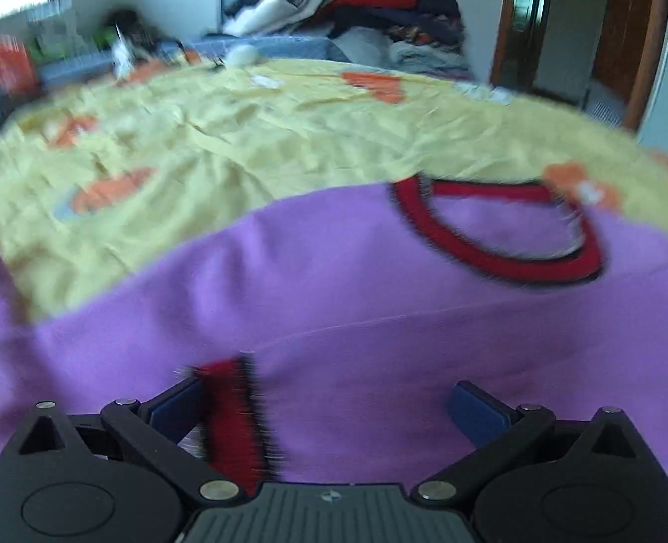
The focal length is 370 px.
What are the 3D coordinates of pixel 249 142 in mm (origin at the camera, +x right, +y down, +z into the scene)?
(-72, -112, 303)

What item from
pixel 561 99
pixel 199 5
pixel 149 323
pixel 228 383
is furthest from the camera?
pixel 561 99

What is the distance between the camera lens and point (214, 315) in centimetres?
16.7

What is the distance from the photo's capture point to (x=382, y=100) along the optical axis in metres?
0.422

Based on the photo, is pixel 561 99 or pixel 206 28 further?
pixel 561 99

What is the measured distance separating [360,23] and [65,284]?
1.840 metres

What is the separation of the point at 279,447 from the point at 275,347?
0.046 m

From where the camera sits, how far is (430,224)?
0.224 m

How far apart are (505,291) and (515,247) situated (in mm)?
45

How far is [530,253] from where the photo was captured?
8.36 inches

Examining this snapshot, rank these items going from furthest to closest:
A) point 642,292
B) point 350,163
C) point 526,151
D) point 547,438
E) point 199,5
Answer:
point 199,5
point 526,151
point 350,163
point 642,292
point 547,438

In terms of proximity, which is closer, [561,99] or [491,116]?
[491,116]

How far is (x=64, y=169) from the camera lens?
27.8cm

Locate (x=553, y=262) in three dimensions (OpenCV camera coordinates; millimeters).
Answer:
(141, -8, 208)

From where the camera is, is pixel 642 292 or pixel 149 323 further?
pixel 642 292

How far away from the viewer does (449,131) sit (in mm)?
363

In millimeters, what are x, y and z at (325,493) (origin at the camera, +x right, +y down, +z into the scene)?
(-1, 39, 58)

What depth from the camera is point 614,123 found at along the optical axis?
3.795 ft

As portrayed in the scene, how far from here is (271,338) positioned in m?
0.159

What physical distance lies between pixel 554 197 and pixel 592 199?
67 mm

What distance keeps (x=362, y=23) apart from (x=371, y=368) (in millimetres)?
1868

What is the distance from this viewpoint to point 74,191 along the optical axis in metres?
0.249

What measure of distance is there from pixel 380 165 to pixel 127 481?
274 millimetres
